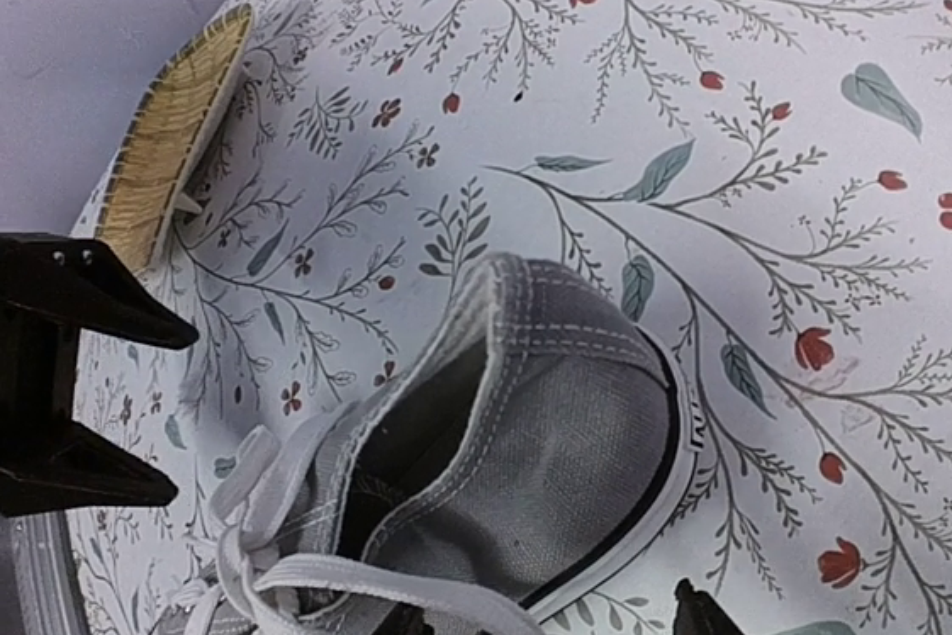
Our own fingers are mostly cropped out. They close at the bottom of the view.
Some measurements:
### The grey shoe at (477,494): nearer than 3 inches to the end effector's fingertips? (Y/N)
Y.

